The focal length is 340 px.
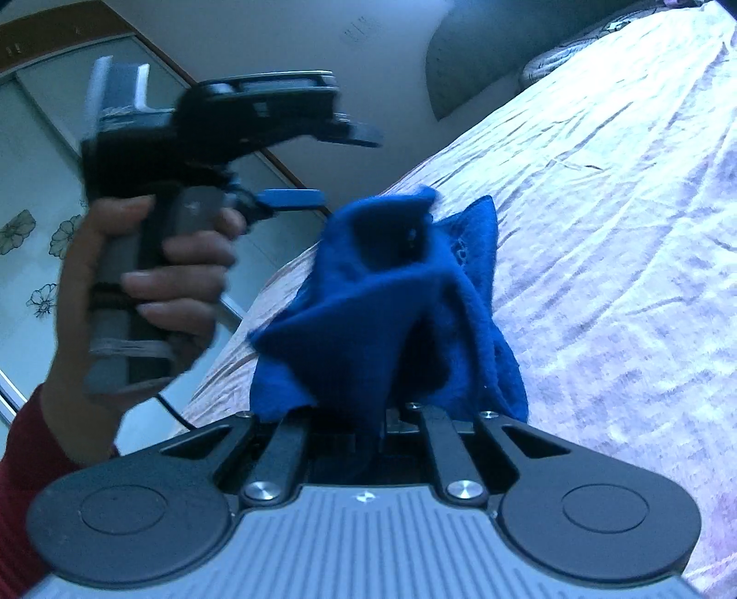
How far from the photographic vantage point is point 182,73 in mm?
1307

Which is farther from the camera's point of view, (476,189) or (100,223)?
(476,189)

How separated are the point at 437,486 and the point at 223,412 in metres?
0.43

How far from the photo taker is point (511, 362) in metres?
0.13

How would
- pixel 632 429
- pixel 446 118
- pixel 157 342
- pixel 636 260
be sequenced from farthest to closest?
pixel 446 118
pixel 157 342
pixel 636 260
pixel 632 429

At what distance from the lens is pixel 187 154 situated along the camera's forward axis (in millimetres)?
147

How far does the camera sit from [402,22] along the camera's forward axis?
101.1 cm

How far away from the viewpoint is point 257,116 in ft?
0.49

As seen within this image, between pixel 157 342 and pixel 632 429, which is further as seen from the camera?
pixel 157 342

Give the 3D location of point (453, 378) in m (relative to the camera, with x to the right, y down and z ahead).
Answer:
(0.032, 0.025, 0.120)

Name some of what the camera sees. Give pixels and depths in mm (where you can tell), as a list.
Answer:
- pink bedsheet [621, 230]: 137 mm
- small blue garment [392, 300]

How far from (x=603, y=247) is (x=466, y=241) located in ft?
0.37

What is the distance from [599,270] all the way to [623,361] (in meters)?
0.06

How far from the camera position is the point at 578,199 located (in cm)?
18.2

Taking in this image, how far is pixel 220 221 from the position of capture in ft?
0.60

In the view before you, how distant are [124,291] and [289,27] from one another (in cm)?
158.4

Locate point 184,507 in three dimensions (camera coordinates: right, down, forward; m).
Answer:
(-0.032, 0.035, 0.047)

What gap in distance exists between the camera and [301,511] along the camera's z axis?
0.168ft
